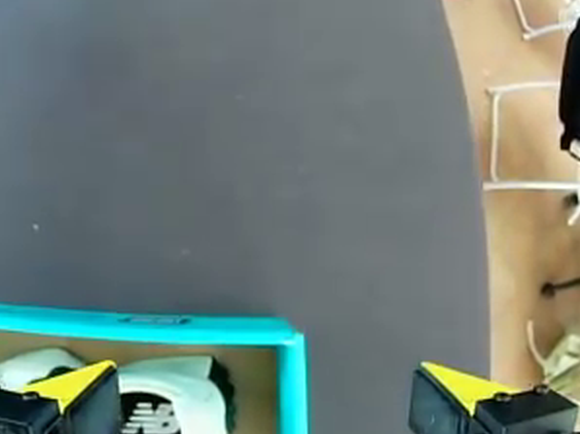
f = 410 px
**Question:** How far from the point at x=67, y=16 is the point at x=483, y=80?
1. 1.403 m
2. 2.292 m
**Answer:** 1

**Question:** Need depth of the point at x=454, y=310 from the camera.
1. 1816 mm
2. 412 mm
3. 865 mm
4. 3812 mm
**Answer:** 2

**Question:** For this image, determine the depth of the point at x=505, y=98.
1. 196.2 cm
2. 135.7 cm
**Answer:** 2

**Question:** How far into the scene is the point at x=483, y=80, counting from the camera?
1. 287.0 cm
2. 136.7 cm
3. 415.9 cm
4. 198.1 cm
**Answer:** 2

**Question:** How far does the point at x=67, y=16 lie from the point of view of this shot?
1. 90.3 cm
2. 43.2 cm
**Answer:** 2

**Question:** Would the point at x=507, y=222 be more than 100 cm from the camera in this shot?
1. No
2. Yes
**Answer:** 2

